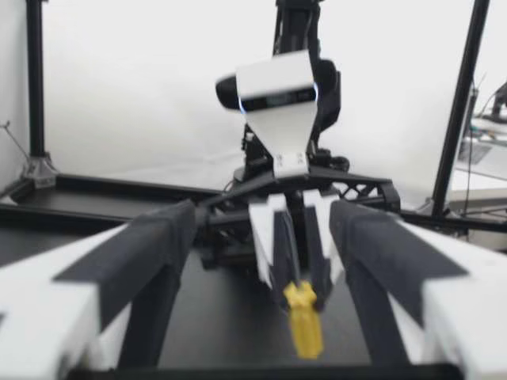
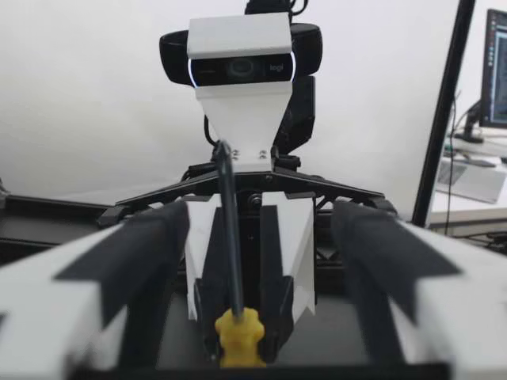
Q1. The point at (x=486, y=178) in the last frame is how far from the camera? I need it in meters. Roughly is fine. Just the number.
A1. 1.35

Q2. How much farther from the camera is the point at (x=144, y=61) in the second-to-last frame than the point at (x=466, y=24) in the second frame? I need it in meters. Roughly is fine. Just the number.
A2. 0.19

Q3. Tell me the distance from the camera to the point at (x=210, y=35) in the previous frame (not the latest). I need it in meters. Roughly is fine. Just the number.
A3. 0.98

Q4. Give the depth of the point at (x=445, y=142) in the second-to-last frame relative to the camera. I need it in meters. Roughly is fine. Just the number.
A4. 0.90

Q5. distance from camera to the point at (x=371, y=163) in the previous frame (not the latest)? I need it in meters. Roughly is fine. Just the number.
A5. 0.97

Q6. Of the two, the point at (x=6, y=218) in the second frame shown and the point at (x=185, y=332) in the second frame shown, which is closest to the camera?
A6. point at (x=185, y=332) in the second frame shown

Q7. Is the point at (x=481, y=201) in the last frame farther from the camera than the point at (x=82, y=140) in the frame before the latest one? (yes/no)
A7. yes

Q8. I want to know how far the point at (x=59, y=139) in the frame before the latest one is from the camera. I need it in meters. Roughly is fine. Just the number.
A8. 0.94

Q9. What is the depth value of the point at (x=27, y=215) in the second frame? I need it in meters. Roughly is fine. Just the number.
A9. 0.80

